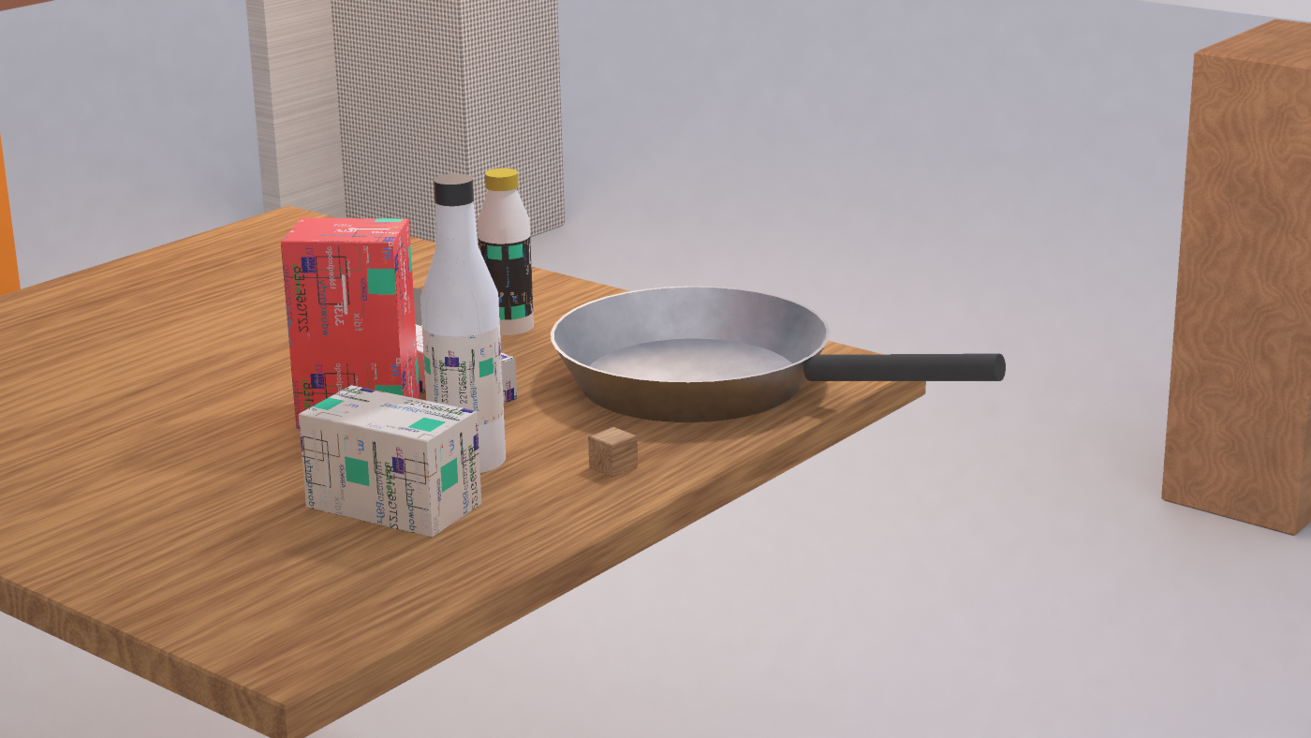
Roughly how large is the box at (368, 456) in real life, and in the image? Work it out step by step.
True size ≈ 13.6 cm
Edges: (301, 442), (479, 479)
Size in pixels = √((479 − 301)² + (479 − 442)²) = 182 px
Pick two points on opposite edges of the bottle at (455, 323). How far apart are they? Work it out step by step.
True size ≈ 5.9 cm
Edges: (422, 325), (499, 321)
Size in pixels = √((499 − 422)² + (325 − 321)²) = 77 px
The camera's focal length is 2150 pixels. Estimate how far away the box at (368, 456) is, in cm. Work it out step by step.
Distance from the camera = focal length × true size ÷ size in pixels = 2150 × 13.6 ÷ 182 = 160.7 cm
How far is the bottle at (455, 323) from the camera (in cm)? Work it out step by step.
Distance from the camera = focal length × true size ÷ size in pixels = 2150 × 5.9 ÷ 77 = 164.7 cm
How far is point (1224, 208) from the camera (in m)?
2.869
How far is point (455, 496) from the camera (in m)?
1.597
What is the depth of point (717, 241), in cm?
423.2
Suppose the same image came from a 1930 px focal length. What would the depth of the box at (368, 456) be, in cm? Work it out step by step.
Distance from the camera = focal length × true size ÷ size in pixels = 1930 × 13.6 ÷ 182 = 144.2 cm
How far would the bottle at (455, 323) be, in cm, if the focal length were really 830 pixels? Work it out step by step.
Distance from the camera = focal length × true size ÷ size in pixels = 830 × 5.9 ÷ 77 = 63.6 cm
